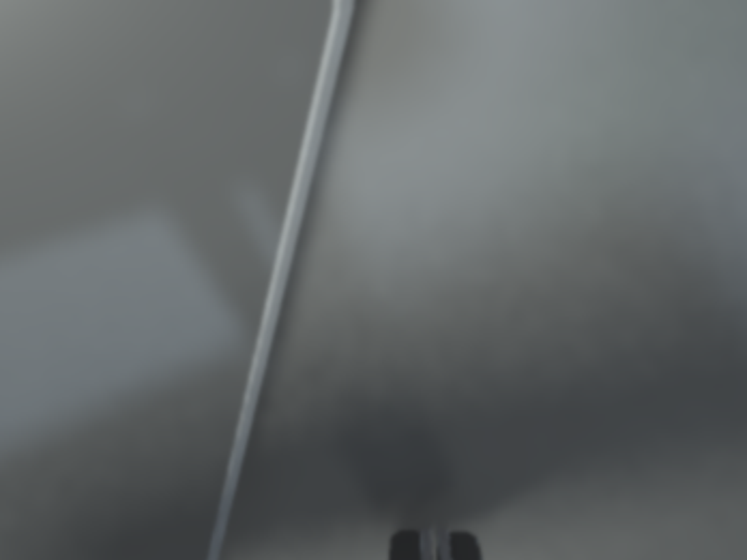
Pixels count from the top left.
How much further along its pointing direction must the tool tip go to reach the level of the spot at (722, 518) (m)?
about 0.031 meters

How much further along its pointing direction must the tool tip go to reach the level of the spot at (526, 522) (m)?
about 0.012 meters

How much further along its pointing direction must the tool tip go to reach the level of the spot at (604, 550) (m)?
about 0.024 meters

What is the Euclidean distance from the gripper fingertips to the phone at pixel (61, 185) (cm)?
about 9.8 centimeters

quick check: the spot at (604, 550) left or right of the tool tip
right

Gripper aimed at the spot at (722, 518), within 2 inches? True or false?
false

